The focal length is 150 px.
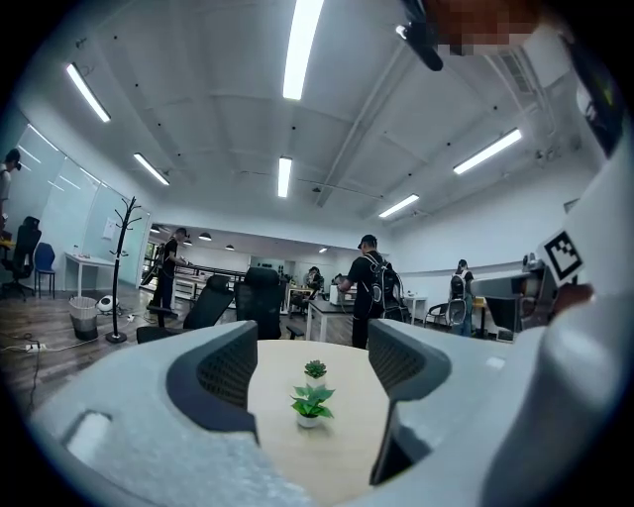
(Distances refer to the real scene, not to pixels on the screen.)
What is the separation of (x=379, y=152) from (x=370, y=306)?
108.84 inches

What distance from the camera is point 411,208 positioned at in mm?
3784

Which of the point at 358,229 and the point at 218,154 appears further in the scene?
the point at 358,229

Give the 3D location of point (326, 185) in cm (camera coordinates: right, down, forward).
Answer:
(20.0, -128.5, 289.4)

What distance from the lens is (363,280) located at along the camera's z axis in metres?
1.44

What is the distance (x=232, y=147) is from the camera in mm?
2652

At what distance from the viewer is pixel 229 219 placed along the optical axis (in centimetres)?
385.3

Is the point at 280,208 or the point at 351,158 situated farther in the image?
the point at 280,208

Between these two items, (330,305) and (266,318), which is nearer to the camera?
(266,318)

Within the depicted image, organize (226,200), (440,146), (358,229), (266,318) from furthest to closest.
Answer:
1. (358,229)
2. (226,200)
3. (440,146)
4. (266,318)

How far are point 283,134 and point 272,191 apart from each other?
2.00 metres

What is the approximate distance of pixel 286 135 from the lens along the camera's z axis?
2422 mm

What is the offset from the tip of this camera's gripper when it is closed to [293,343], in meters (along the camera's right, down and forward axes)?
(-0.135, 0.472, 0.636)

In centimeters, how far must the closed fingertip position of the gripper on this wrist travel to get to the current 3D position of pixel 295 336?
129.9

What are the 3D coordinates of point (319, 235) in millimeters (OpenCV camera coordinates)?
(88, -412, 4459)

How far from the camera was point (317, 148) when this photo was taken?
268.2cm

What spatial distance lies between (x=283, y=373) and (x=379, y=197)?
13.780 ft

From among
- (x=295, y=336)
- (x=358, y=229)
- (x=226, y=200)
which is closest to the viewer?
(x=295, y=336)

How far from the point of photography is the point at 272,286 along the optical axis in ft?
4.72

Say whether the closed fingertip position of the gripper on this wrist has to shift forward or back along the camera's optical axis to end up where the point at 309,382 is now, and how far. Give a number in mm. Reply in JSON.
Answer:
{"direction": "forward", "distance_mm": 276}

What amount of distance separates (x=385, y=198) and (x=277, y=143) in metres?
2.98

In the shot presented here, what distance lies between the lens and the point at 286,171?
232.0cm

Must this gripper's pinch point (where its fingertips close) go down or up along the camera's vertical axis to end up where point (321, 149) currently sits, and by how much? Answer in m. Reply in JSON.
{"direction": "up", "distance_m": 2.076}

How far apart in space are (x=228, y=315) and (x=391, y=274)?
3.65 metres

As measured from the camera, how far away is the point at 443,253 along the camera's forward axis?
320.3 cm

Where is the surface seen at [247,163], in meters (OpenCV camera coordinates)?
(-1.697, -2.085, 3.184)

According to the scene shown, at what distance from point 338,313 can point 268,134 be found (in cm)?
326.8
